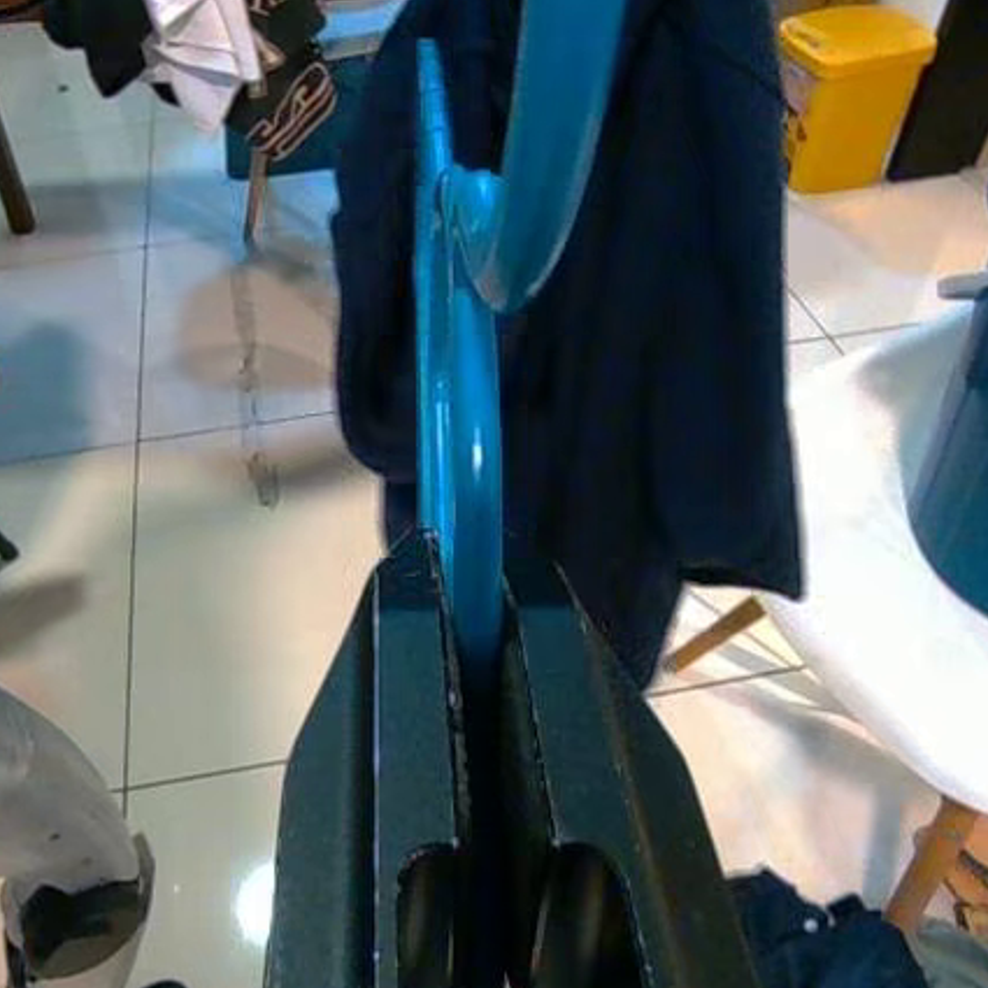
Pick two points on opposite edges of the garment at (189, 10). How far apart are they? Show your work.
Actual size: about 10.3 cm
Opposite edges: (147, 11), (247, 9)
Size in pixels = sqrt((247 - 147)^2 + (11 - 9)^2) = 100 px
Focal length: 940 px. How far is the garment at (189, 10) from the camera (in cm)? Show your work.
Distance from the camera = focal length * actual size / size in pixels = 940 * 10.3 / 100 = 96.8 cm
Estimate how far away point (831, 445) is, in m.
0.805
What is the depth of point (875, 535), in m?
0.741
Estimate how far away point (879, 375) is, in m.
0.859
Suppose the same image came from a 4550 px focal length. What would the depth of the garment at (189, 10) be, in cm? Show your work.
Distance from the camera = focal length * actual size / size in pixels = 4550 * 10.3 / 100 = 468.6 cm
